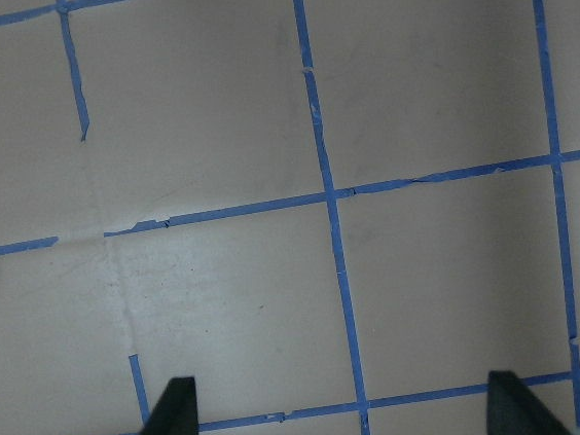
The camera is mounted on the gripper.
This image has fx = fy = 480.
Operator: For the log: distance between point 413,183 and point 250,186 (m)? Format: JSON
Robot: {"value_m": 0.175}
Operator: Distance of point 245,297 from the lens (m)? Format: JSON
Robot: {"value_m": 0.534}
Operator: Distance of point 182,168 from the lens (m)? Format: JSON
Robot: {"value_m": 0.519}
Operator: does point 16,170 sit further than 0.2 metres away from the lens
Format: JSON
Robot: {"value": true}
Operator: Estimate how far from the lens point 172,72 is. Use m. Format: JSON
Robot: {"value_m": 0.506}
Operator: Is point 17,294 more distant from the camera than 0.4 metres? Format: JSON
Robot: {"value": true}
Operator: What's the spatial distance between point 16,170 and point 245,297 (m)? Format: JSON
Robot: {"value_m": 0.286}
Operator: How far is point 17,294 to point 182,168 (m)? Format: JSON
Robot: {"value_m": 0.239}
